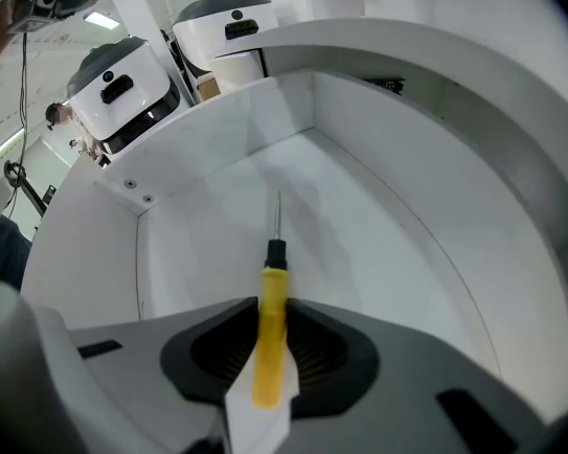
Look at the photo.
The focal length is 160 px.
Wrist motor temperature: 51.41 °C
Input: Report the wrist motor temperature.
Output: The wrist motor temperature is 51.41 °C.
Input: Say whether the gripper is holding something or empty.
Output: Holding something
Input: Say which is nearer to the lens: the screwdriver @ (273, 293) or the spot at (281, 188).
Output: the screwdriver @ (273, 293)
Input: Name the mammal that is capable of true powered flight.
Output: The bat
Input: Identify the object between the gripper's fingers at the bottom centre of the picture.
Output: It is a screwdriver with a yellow handle.
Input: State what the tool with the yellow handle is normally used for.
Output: Turning screws
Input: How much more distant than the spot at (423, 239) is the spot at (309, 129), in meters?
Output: roughly 0.072 m
